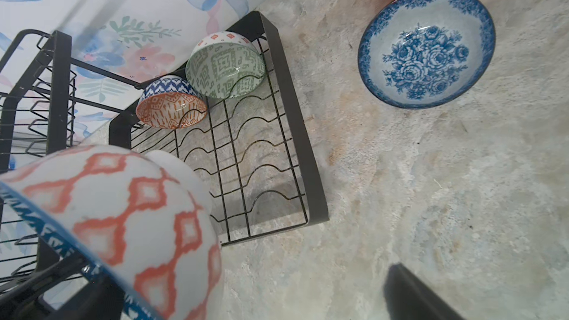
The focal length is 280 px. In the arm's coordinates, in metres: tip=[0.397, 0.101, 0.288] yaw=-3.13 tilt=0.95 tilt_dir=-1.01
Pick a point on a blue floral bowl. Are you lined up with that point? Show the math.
Blue floral bowl: pixel (428, 43)
Where the gripper would land if lowered vertically: (396, 235)
Gap right in the image ≈ 0.064 m
Gap up in the image ≈ 0.194 m
Image right, in the arm's axes = (cos(yaw), sin(yaw)) = (cos(-3.13), sin(-3.13)) = (-1.000, -0.012)
Image up, in the arm's axes = (-sin(yaw), cos(yaw)) = (0.012, -1.000)
Move = gap right × image right + gap up × image up = 0.064 × (-1.000, -0.012) + 0.194 × (0.012, -1.000) = (-0.062, -0.195) m
New position = tip + move = (0.397, 0.101) + (-0.062, -0.195) = (0.335, -0.094) m
Length of the move = √((-0.062)² + (-0.195)²) = 0.205 m
Lined up (within 0.02 m)? 0.205 ≥ 0.02, so no
